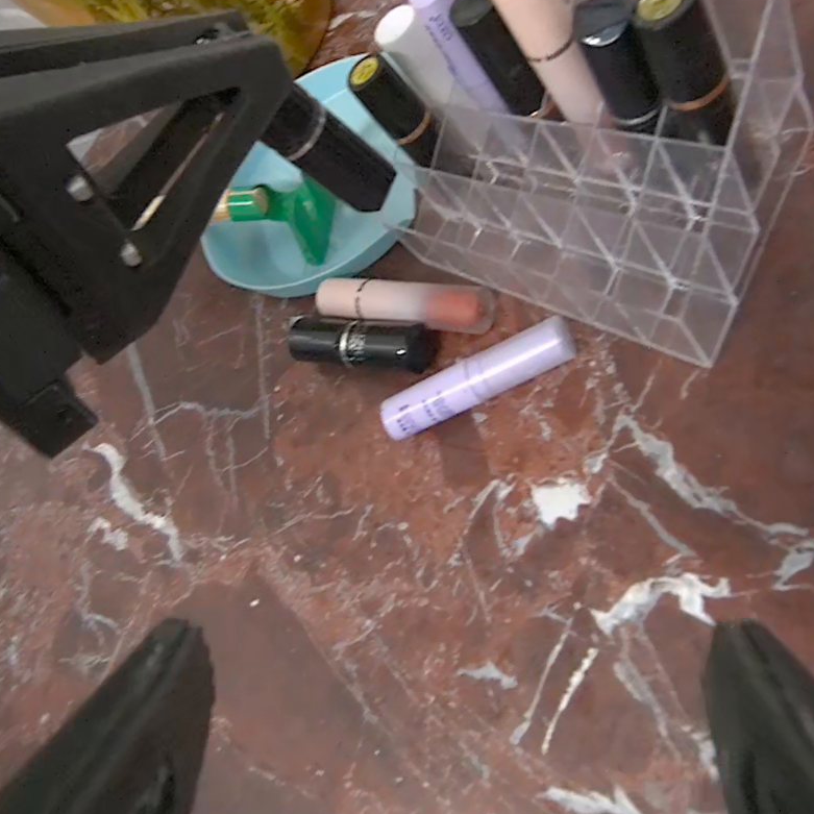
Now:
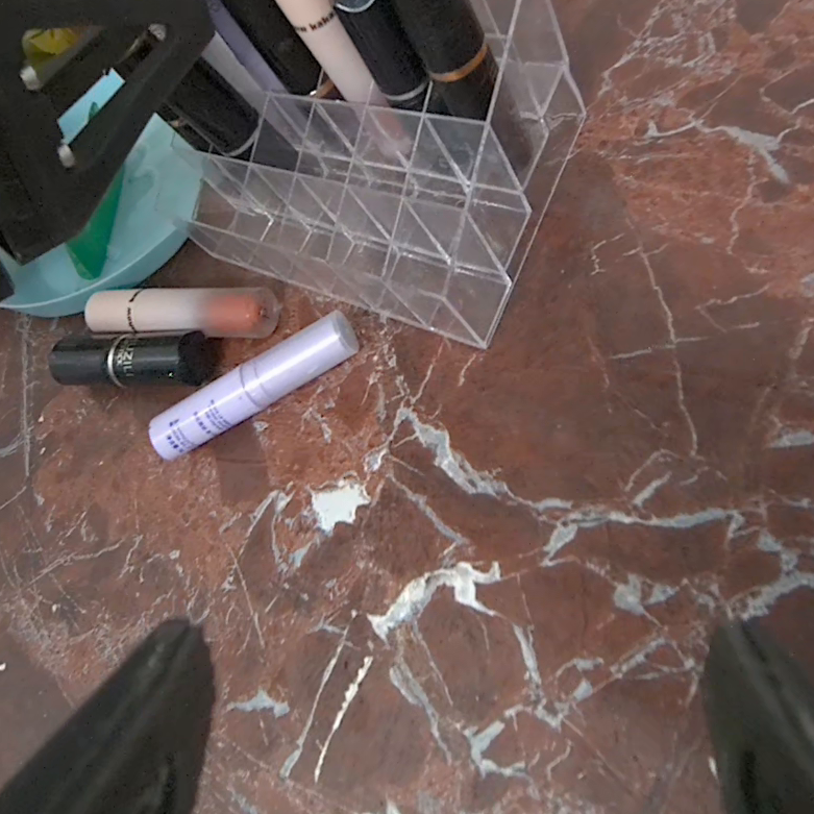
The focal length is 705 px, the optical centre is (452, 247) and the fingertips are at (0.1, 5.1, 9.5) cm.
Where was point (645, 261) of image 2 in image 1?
out of view
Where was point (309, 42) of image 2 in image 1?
[539, 70]
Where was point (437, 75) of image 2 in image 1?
[675, 104]
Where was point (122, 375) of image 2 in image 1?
[353, 358]
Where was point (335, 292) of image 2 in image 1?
[548, 301]
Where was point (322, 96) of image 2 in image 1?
[544, 117]
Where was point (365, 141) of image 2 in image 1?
[584, 159]
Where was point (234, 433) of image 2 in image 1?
[456, 422]
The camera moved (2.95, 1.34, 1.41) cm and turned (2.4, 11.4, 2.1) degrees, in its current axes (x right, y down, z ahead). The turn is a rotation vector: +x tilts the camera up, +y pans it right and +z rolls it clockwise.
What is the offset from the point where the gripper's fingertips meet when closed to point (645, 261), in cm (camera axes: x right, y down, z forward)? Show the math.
Same point in image 1: out of view, so can't triangulate
Estimated depth ≈ 23.1 cm
Right of the camera = (x - centre x) × depth / focal length = (645 - 452) × 23.1 / 705 = 6.3 cm
Down from the camera = (y - centre y) × depth / focal length = (261 - 247) × 23.1 / 705 = 0.5 cm
From the fingertips = (right, down, depth) - fingertips = (6.3, 0.5, 23.1) - (0.1, 5.1, 9.5) = (6.2, -4.6, 13.6) cm
Between the fingers? no
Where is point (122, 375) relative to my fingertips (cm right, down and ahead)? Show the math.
Same point in image 1: (353, 358)
Lens distortion: small
Corrected for the turn = (353, 358) rotated by (-2.4, -11.4, -2.1) degrees = (207, 401)
Shift in x = 207 - 122 = 85 px
Pixels from centre = 207 - 452 = -245 px
Depth = (focal length × move right - pixels from centre × move ahead) / shift = (705 × 2.95 - (-245) × 1.41) / 85 = (2079.75 - (-345.45)) / 85 = 2425.2 / 85 = 28.5 cm
Right of the camera ≈ -13.4 cm
Down from the camera ≈ 4.8 cm
From the fingertips = (right, down, depth) - fingertips = (-13.4, 4.8, 28.5) - (0.1, 5.1, 9.5) = (-13.5, -0.3, 19.0) cm
Between the fingers? no
